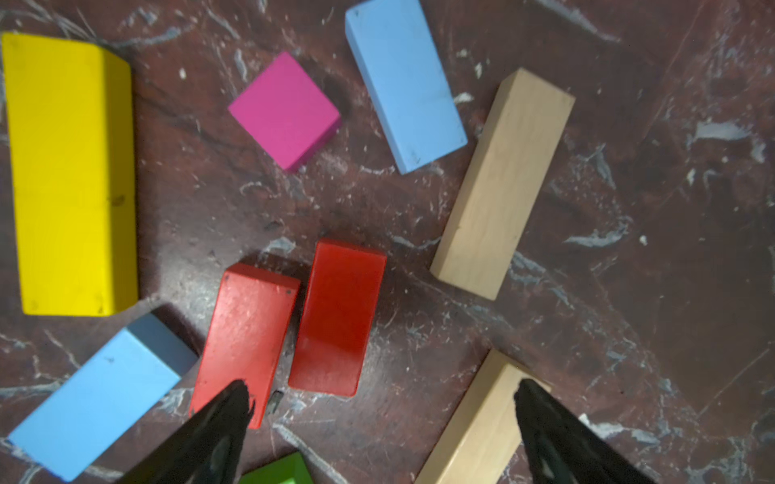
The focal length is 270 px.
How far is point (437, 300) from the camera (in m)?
0.14
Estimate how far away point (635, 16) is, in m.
0.13
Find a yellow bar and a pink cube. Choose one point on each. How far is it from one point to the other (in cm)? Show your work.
Yellow bar: at (67, 176), depth ≈ 9.7 cm
Pink cube: at (285, 110), depth ≈ 10.3 cm
Difference in the image plane ≈ 8.0 cm
Depth difference = 10.3 − 9.7 = 0.6 cm
Straight-line distance = √(difference in the image plane² + depth difference²) = √(8.0² + 0.6²) = 8.0 cm
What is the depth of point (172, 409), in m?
0.13
